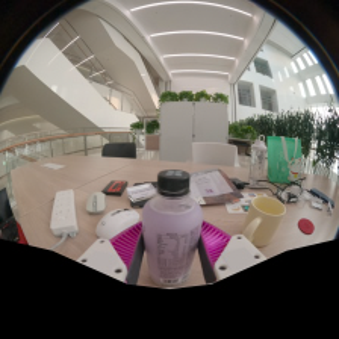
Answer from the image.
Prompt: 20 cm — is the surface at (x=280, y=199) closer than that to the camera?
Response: no

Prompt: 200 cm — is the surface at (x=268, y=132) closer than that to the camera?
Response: no

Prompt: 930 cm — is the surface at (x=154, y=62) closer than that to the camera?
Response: yes

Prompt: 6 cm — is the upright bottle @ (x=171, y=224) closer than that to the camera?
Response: no

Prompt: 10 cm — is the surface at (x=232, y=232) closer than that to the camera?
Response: no

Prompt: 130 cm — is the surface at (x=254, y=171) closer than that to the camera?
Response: yes

